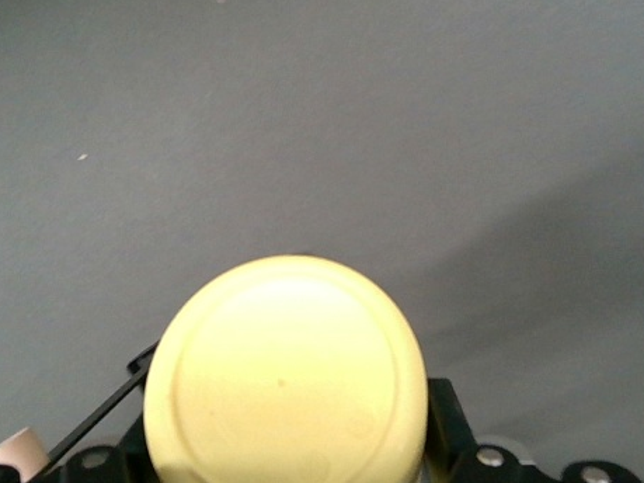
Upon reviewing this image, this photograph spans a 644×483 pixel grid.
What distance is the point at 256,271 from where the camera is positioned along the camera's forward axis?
132mm

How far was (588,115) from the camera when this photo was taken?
29.5 cm

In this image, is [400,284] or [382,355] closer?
[382,355]

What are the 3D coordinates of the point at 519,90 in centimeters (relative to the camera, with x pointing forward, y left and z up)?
(29.8, -11.1, 8.5)

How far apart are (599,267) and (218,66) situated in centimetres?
25.2

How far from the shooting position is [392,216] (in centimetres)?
32.1

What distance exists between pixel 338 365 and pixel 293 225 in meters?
0.219

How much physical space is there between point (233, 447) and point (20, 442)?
0.118m

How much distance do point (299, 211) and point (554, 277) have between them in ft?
0.508

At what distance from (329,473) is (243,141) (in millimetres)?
252

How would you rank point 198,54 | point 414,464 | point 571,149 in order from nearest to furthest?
point 414,464, point 571,149, point 198,54

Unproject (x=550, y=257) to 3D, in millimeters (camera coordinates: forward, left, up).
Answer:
(312, -133, -9)

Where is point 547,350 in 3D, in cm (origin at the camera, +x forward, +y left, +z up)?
(32.2, -13.4, -6.5)

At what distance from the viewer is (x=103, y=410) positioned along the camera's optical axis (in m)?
0.364

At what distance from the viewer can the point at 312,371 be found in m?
0.114

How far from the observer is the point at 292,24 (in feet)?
1.014

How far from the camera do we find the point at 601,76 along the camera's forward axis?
29.1 centimetres

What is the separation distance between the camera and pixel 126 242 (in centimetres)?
34.8

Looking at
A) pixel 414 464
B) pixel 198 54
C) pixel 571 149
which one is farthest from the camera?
pixel 198 54

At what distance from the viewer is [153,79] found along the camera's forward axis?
327 millimetres

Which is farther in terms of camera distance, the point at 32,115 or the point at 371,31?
the point at 32,115

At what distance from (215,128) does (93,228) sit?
4.10 inches

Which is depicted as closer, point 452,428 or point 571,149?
point 452,428
